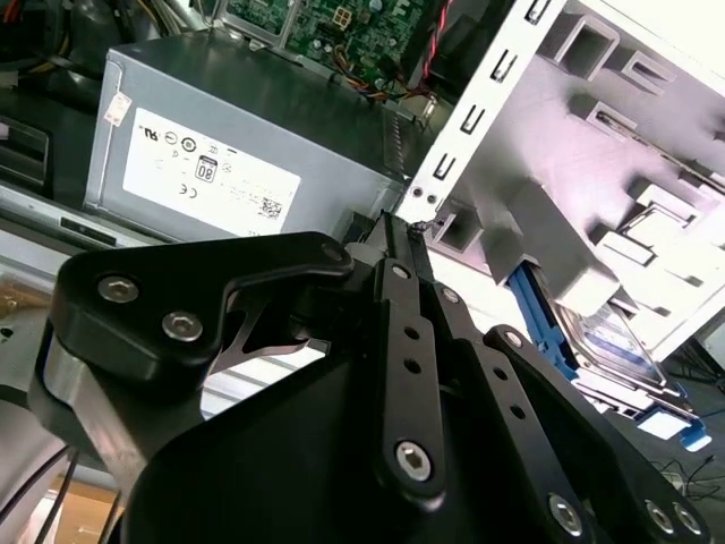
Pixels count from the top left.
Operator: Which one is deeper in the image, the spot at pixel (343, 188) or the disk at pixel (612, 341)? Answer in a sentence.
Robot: Out of the disk at pixel (612, 341) and the spot at pixel (343, 188), the one further from the camera is the disk at pixel (612, 341).
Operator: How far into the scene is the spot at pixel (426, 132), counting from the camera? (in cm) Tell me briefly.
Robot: The depth of the spot at pixel (426, 132) is 28.5 centimetres.
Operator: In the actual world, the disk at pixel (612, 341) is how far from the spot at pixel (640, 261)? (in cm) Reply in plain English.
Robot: Straight-line distance, the disk at pixel (612, 341) to the spot at pixel (640, 261): 11.4 centimetres.
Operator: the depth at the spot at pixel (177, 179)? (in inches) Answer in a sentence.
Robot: The spot at pixel (177, 179) has a depth from the camera of 8.3 inches.
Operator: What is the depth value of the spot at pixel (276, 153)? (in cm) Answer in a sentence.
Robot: The spot at pixel (276, 153) has a depth from the camera of 20.3 centimetres.
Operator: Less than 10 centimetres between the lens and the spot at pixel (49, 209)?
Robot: no
